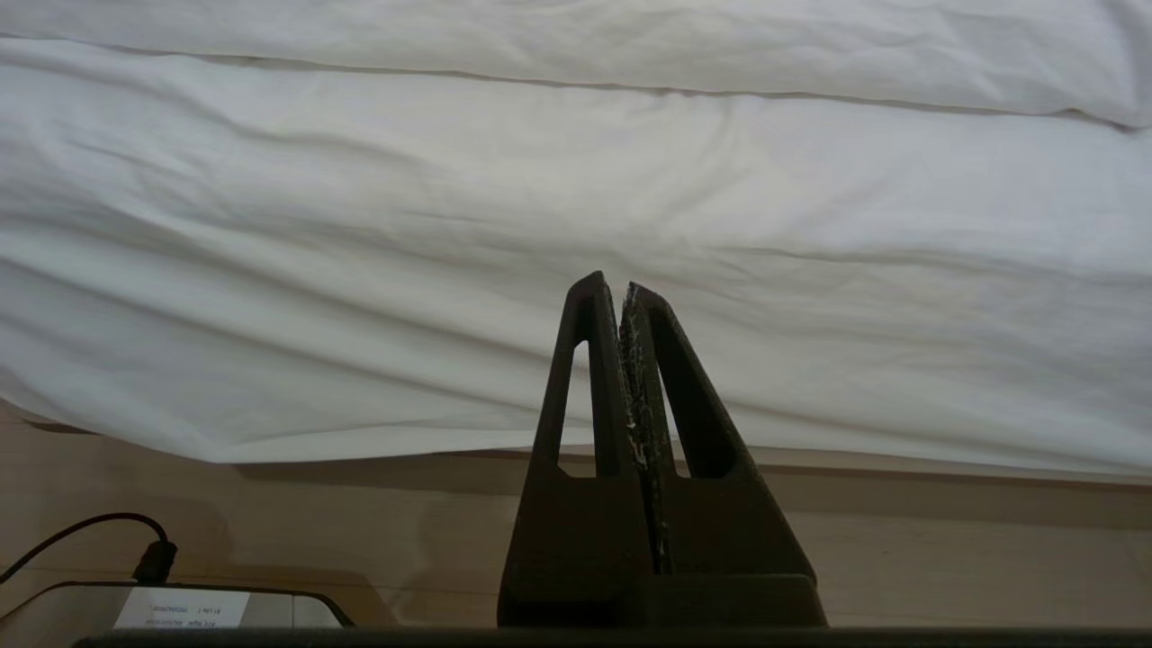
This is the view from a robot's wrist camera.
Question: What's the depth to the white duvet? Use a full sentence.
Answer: From the viewpoint of this photo, the white duvet is 37.8 cm away.

